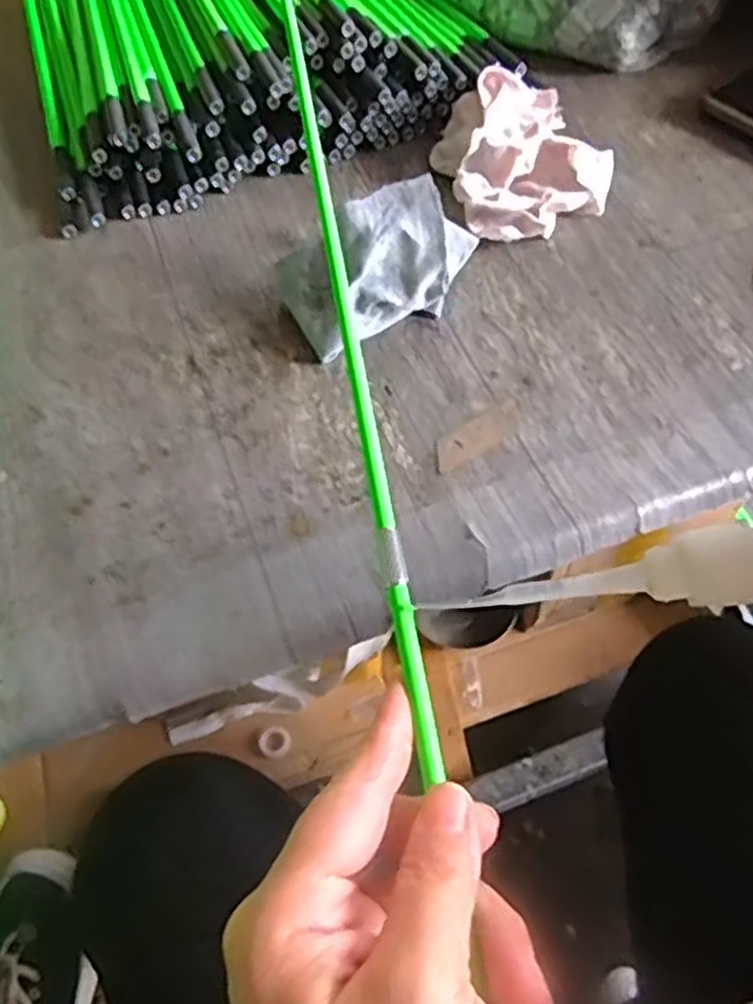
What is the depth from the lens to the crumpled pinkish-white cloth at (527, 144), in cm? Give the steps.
Opposite edges: (477, 78), (603, 214)
Real span parallel to the image plane ~ 9.9 cm
Span in the image = sqrt((603 - 477)**2 + (214 - 78)**2) = 185 px
Focal length ~ 790 px
Distance = focal length * real span / span in the image = 790 * 9.9 / 185 = 42.3 cm
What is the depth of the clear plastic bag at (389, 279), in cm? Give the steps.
Opposite edges: (291, 317), (477, 238)
Real span parallel to the image plane ~ 9.5 cm
Span in the image = sqrt((477 - 291)**2 + (317 - 238)**2) = 202 px
Distance = focal length * real span / span in the image = 790 * 9.5 / 202 = 37.2 cm
